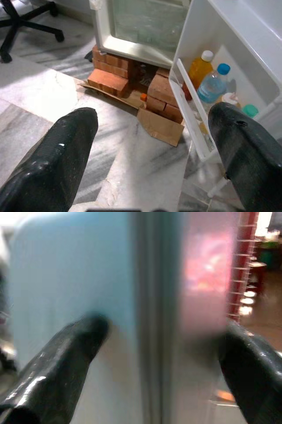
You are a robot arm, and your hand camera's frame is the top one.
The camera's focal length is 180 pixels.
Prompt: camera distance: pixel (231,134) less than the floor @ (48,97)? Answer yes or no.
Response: Yes.

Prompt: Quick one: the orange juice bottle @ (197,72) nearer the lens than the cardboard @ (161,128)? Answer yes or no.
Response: Yes.

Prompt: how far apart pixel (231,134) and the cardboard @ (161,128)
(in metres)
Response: 0.765 m

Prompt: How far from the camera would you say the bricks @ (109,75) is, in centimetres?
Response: It's 93.8 cm away.

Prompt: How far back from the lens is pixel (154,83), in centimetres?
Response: 79.1 cm or so.

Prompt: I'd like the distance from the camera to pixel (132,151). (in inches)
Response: The depth is 32.0 in.

